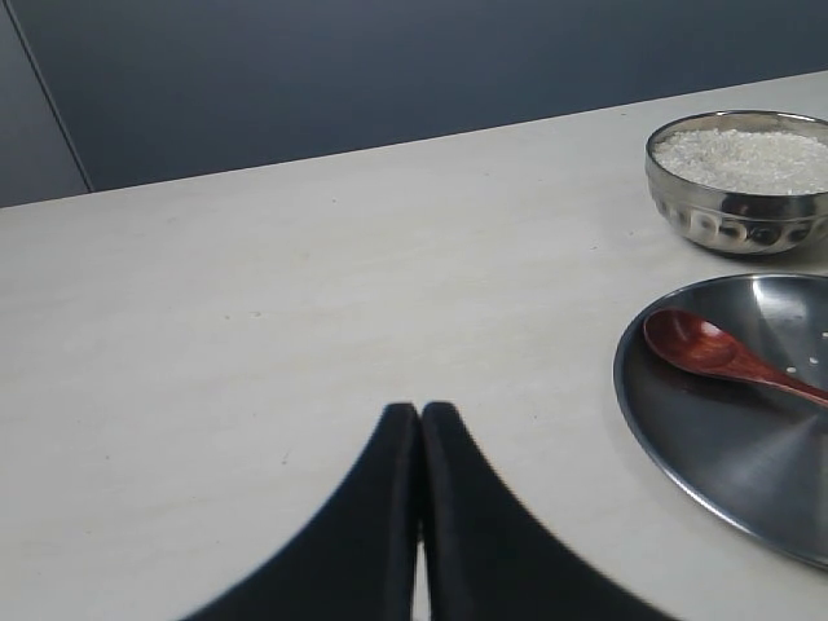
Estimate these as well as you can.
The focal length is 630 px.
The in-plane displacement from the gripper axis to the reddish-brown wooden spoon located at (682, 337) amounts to 15.4 cm to the right and 8.8 cm down.
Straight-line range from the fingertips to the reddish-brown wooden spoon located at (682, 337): 29.4 cm.
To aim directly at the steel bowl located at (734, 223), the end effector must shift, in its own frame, down.
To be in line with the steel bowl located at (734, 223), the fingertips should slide 20.2 cm to the right.
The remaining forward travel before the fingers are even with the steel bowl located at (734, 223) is 29.2 cm.
